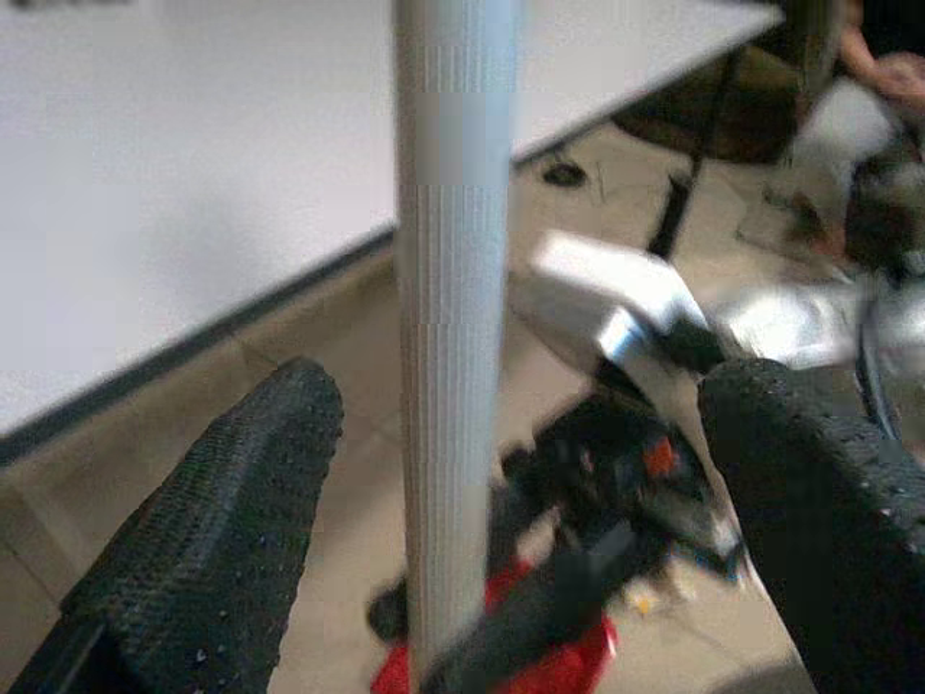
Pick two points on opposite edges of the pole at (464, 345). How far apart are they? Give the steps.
Actual span ~ 1.9 cm
Edge pixels: (402, 345), (499, 345)
Span in pixels = 499 - 402 = 97 px
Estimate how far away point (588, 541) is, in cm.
17.4
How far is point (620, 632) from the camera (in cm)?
88.7
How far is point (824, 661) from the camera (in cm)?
7.2
